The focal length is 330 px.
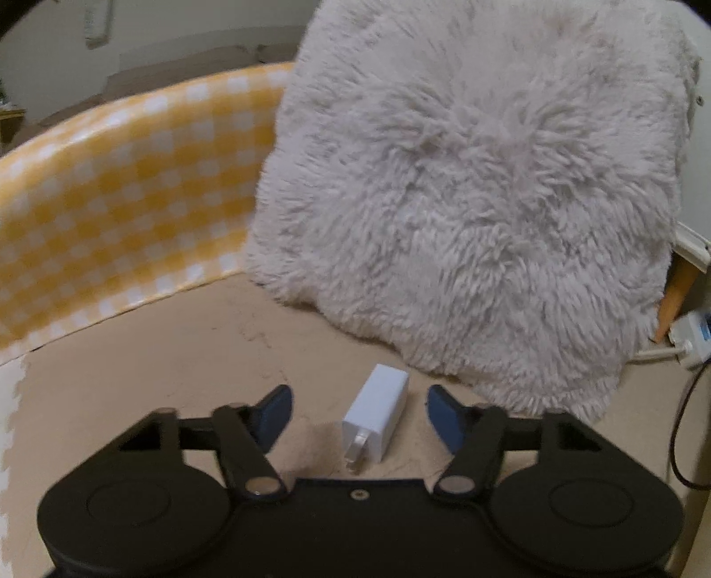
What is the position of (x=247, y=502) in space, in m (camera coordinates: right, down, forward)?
(-0.021, 0.036, 0.051)

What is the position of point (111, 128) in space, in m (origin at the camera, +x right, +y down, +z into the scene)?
(-0.223, -0.159, 0.197)

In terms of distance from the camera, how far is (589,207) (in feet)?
0.445

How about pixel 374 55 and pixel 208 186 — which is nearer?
pixel 374 55

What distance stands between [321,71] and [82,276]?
0.313 metres

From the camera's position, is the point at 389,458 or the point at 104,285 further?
the point at 104,285

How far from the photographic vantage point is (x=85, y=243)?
243mm

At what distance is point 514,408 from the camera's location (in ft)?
0.664

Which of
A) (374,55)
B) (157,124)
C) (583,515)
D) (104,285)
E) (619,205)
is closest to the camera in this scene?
(583,515)

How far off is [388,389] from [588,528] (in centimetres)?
15.2

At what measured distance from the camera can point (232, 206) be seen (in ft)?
1.066

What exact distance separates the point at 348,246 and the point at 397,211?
0.044 m

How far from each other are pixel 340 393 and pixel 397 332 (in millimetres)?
59

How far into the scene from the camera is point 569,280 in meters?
0.151

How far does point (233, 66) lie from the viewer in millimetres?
1121

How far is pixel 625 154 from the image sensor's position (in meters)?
0.118

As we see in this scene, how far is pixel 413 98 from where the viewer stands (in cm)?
16.1

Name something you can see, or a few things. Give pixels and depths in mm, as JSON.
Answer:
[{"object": "white plug charger", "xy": [378, 416], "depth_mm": 171}]
